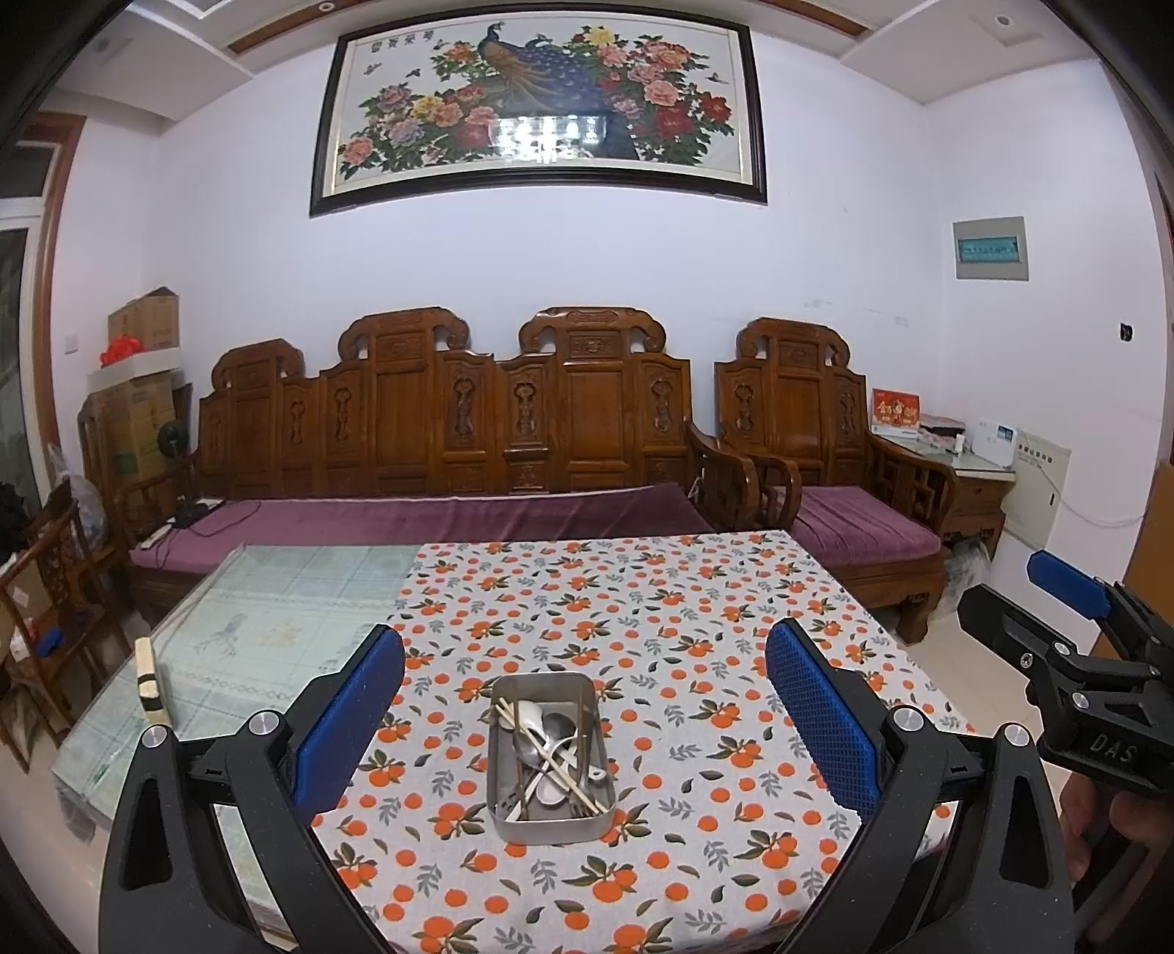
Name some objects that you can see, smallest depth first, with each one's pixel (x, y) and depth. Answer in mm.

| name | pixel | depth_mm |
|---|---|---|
| orange print tablecloth | [726, 831] | 350 |
| metal spoon | [549, 790] | 392 |
| gray metal tray | [574, 694] | 528 |
| purple seat cushion | [840, 526] | 1203 |
| wooden chair | [869, 511] | 1339 |
| purple seat cushion | [662, 509] | 1409 |
| wooden sofa | [593, 398] | 1567 |

